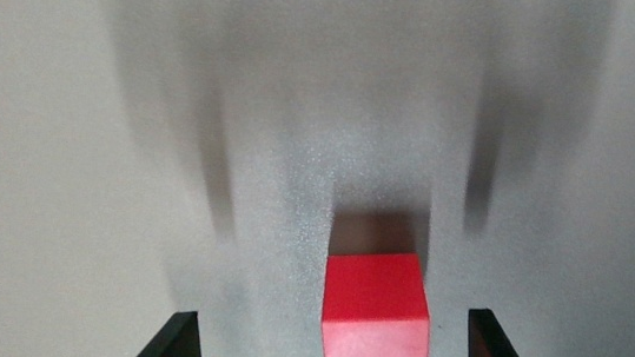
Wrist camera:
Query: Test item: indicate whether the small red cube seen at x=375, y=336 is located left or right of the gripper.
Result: Looks like right.
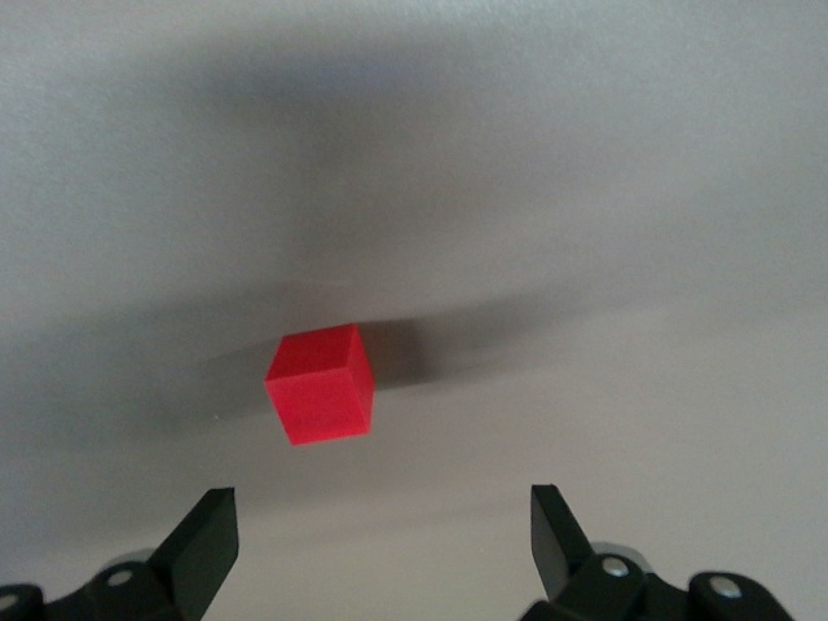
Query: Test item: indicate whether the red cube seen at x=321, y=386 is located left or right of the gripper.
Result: Looks like left.
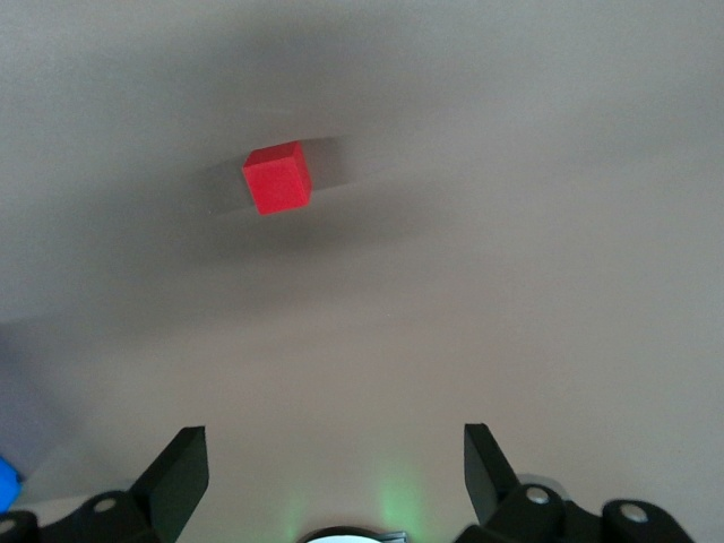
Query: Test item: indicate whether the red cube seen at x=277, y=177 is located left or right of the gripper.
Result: Looks like left.
